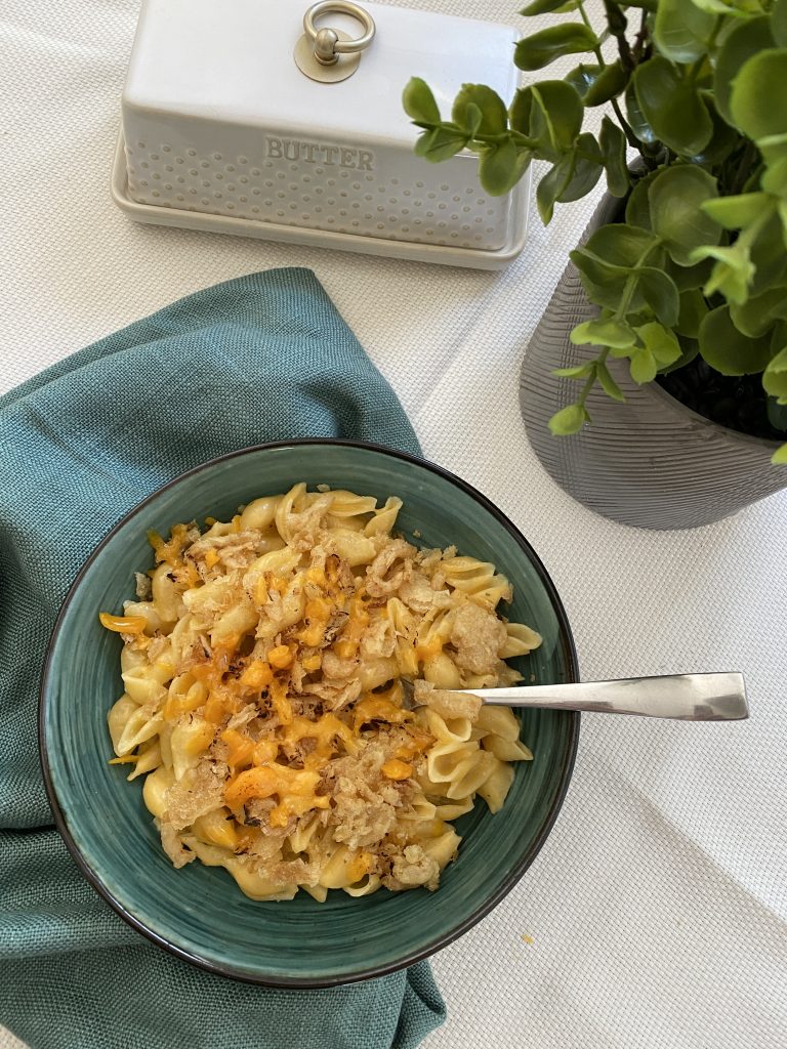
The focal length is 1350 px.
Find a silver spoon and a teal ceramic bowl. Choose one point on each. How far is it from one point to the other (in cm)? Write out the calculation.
Silver spoon: pixel (631, 698), depth ≈ 45.8 cm
Teal ceramic bowl: pixel (212, 893), depth ≈ 45.5 cm
Offset in the image plane ≈ 15.6 cm
Depth offset = 45.8 - 45.5 = 0.3 cm
Straight-line distance = √(offset in the image plane² + depth offset²) = √(15.6² + 0.3²) = 15.6 cm
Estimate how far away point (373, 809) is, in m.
0.447
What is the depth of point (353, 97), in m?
0.499
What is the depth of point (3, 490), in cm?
49.4
